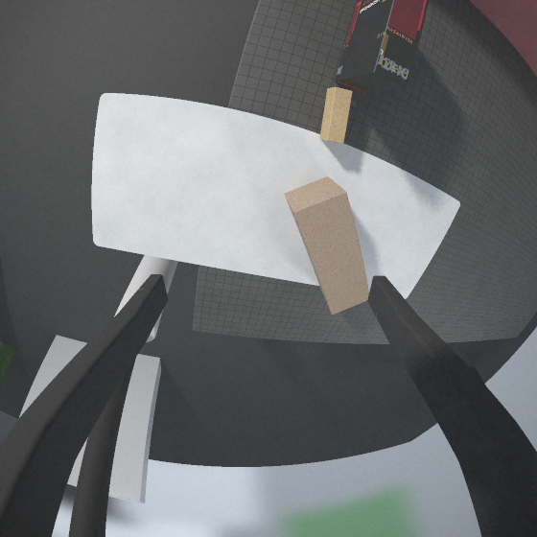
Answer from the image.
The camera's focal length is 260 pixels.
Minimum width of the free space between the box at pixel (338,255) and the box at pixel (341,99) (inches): 2.0
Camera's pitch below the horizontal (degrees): 55
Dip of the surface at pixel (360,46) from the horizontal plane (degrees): 90
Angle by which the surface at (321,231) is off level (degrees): 0
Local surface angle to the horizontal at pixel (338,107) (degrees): 0
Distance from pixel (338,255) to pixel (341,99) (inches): 7.9
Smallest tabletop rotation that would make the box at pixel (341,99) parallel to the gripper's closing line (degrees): 84
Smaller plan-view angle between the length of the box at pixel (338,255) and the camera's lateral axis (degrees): 68
